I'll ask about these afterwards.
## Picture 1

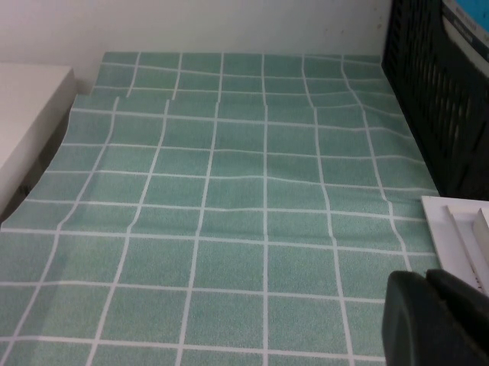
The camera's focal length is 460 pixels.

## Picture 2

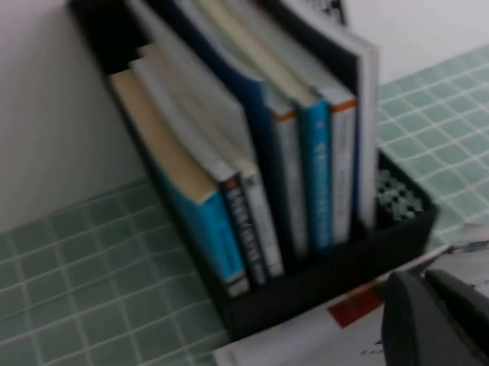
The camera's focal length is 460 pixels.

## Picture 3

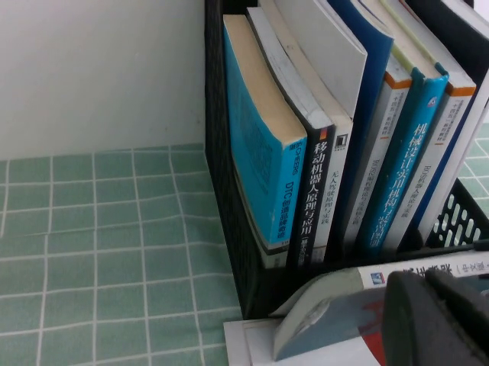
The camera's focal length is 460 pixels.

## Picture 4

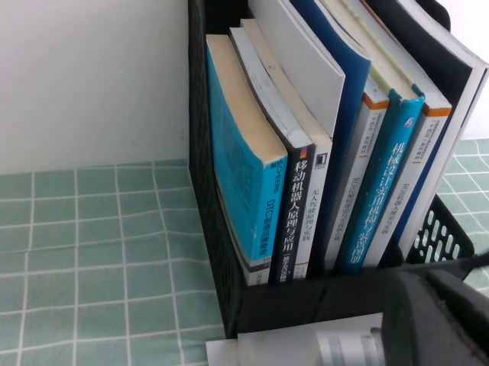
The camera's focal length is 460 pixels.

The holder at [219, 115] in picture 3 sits 50.8 cm from the camera.
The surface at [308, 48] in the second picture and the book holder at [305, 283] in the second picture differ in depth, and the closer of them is the surface at [308, 48] in the second picture.
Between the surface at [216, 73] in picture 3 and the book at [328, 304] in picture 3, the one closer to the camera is the book at [328, 304] in picture 3.
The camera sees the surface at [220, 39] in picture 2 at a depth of 38.1 cm.
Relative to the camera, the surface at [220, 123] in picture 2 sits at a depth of 35.8 cm.
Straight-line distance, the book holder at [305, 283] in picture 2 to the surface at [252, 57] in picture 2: 23.7 cm.
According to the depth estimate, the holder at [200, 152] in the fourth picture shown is 54.2 cm from the camera.
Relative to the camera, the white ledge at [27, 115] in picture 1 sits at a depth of 46.7 cm.
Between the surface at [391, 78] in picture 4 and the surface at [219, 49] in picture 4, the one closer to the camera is the surface at [391, 78] in picture 4.
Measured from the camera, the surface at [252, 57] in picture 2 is 38.0 cm away.
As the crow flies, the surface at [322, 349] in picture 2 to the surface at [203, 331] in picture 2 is 13.1 cm.
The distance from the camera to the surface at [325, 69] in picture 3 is 34.8 cm.
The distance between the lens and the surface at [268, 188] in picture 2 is 44.9 cm.
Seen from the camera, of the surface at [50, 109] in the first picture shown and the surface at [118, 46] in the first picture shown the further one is the surface at [118, 46] in the first picture shown.
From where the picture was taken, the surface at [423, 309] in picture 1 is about 9.2 cm away.
